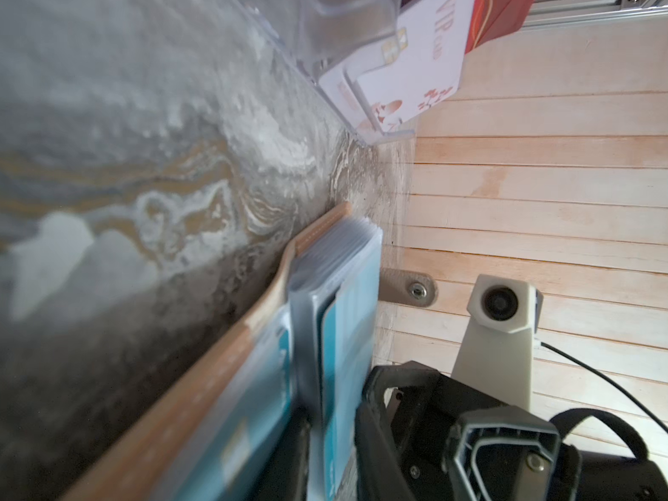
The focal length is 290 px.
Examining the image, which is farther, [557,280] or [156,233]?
[557,280]

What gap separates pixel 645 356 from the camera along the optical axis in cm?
58.7

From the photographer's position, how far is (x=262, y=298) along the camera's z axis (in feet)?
0.241

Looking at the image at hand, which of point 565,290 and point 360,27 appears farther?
point 565,290

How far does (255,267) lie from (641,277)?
810 millimetres

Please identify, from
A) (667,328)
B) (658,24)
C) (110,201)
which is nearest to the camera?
(110,201)

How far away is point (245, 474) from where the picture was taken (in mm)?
65

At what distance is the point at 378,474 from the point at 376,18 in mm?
113

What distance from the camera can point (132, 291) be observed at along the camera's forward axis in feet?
0.155

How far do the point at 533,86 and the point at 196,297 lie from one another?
76.5cm

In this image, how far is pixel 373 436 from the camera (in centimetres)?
7.6

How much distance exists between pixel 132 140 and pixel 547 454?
0.644 feet

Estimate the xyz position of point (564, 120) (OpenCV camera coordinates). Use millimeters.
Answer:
(466, -245, 587)

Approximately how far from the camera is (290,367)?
8.2 cm

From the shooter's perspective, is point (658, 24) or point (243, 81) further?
point (658, 24)

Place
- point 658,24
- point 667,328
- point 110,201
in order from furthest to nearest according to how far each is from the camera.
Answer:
point 667,328 → point 658,24 → point 110,201

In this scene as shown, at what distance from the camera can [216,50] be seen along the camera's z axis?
60mm

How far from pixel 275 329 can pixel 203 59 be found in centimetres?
5.8

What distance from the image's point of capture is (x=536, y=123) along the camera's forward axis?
603 millimetres

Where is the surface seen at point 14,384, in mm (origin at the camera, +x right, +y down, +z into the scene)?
(-39, 15, 34)

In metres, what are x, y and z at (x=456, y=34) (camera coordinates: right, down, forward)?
(0.046, -0.076, 0.110)

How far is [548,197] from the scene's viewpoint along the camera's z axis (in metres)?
0.610

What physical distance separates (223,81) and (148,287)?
0.043 metres
